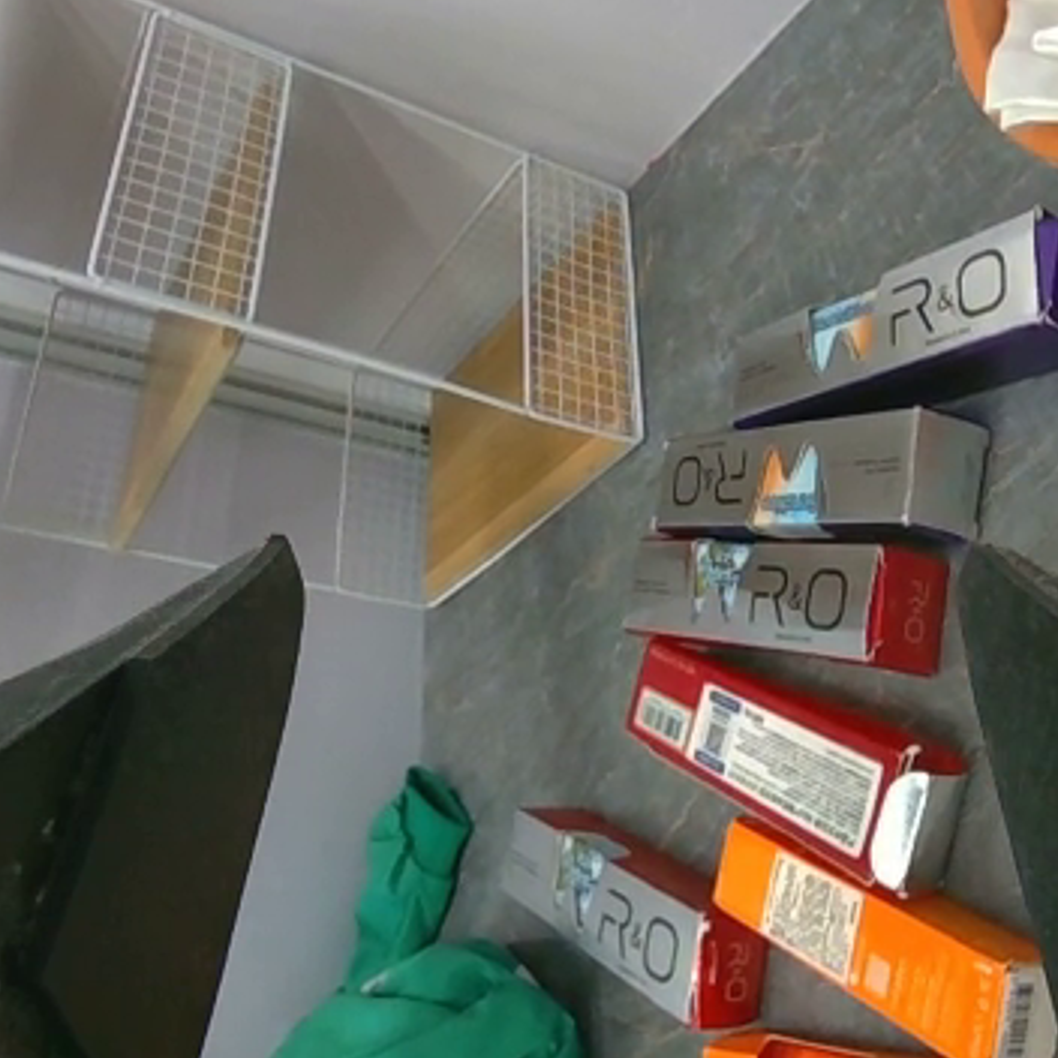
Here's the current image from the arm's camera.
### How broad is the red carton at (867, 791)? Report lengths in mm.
Roughly 54 millimeters.

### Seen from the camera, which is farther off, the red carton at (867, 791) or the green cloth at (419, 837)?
The green cloth sits farther back.

